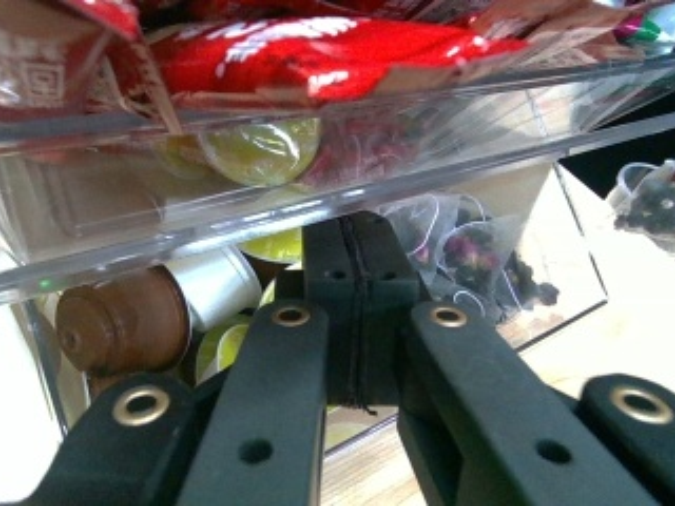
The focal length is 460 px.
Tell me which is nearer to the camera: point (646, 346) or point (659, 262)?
point (646, 346)

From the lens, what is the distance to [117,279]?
16.7 cm

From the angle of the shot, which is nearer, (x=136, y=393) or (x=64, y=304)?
(x=136, y=393)

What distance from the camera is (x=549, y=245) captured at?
268mm

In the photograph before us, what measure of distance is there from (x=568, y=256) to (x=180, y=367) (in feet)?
0.712

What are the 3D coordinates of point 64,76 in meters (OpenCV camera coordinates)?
(-0.024, -0.015, 0.038)

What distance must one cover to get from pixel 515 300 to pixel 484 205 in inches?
2.22

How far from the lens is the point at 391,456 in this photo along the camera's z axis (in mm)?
245

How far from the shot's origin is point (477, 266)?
25.8cm

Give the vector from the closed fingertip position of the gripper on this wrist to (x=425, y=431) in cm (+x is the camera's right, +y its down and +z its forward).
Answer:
(1.1, 2.7, -3.6)

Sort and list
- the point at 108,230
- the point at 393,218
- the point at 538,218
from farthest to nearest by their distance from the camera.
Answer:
the point at 538,218 → the point at 393,218 → the point at 108,230

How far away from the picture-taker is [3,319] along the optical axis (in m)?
0.235

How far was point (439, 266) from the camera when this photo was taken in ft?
0.838

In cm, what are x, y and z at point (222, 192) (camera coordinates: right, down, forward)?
(-3.8, -2.0, 14.9)

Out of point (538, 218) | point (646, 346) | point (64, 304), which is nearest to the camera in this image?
point (64, 304)

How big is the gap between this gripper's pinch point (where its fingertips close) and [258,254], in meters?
0.081

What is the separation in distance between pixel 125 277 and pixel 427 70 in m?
0.160

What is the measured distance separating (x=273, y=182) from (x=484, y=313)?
0.151 m

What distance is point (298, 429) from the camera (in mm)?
53

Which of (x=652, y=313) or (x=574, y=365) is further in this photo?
(x=652, y=313)

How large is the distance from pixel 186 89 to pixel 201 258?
0.451 ft

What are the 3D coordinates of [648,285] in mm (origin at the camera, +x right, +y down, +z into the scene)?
(257, 27, 392)

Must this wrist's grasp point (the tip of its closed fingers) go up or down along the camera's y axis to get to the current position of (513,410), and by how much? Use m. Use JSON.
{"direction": "down", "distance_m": 0.017}

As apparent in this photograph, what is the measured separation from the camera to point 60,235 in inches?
5.14

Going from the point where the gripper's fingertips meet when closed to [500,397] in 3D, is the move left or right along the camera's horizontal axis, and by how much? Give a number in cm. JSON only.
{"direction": "right", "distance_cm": 1.7}

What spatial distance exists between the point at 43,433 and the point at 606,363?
1.134 ft

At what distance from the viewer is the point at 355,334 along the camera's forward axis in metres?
0.087
